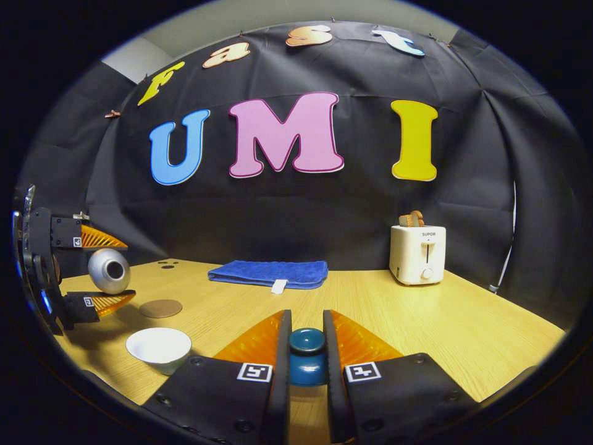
viewer distance to the spot at pixel x=194, y=296 - 42.1 cm
the spot at pixel x=183, y=269 distance to camera - 68.5 cm
camera range to the spot at pixel x=278, y=237 - 69.6 cm
larger camera distance the spot at pixel x=343, y=290 or the spot at pixel x=220, y=86 - The spot at pixel x=220, y=86
camera proximity the spot at pixel x=251, y=355 vs the spot at pixel x=294, y=110 - The spot at pixel x=251, y=355
